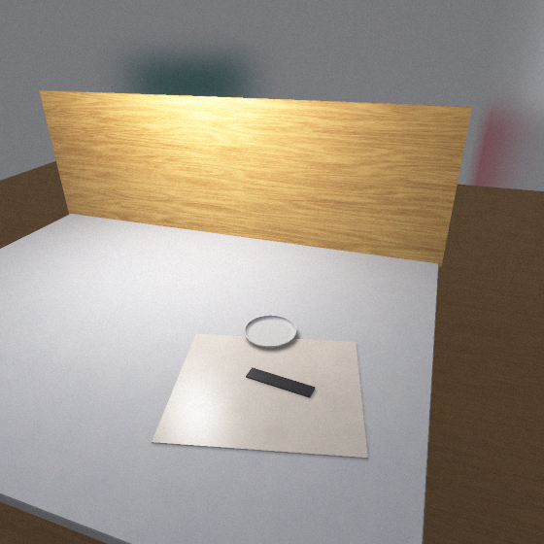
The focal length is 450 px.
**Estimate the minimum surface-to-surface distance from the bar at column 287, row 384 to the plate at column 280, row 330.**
7.9 cm

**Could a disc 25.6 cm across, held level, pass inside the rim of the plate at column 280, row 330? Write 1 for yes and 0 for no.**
0

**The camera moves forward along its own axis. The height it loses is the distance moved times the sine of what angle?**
29 degrees

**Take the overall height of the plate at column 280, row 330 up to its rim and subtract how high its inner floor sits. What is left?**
0.9 cm

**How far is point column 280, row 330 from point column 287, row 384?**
21.0 cm

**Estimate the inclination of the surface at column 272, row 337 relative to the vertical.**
90 degrees

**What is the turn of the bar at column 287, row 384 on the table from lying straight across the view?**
25 degrees

